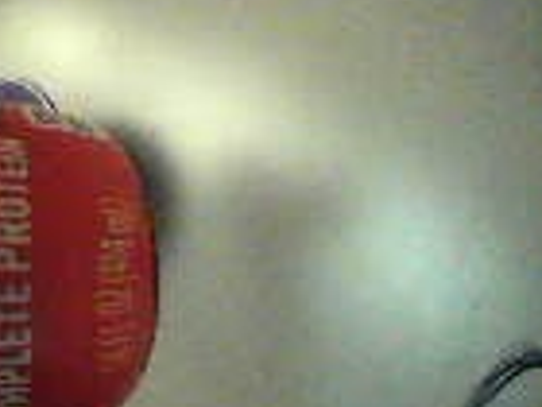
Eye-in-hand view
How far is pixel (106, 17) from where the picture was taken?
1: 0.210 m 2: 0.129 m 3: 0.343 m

1: 0.210 m

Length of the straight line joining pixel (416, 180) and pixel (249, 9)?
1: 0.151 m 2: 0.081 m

1: 0.151 m

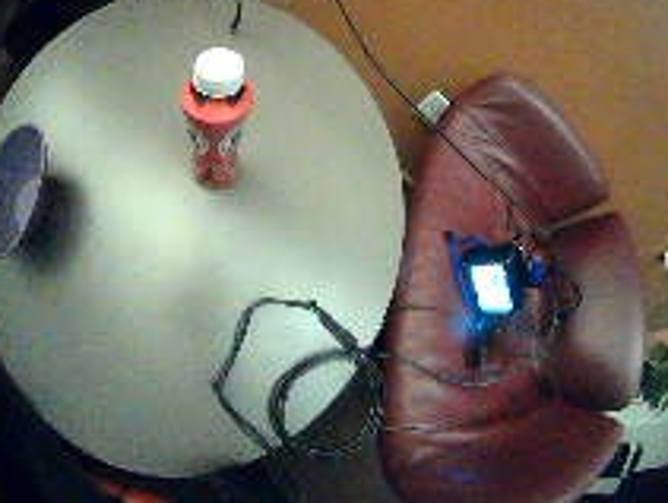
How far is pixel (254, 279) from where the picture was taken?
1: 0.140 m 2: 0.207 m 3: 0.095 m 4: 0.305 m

4: 0.305 m

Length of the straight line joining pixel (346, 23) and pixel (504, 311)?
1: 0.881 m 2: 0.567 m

1: 0.881 m

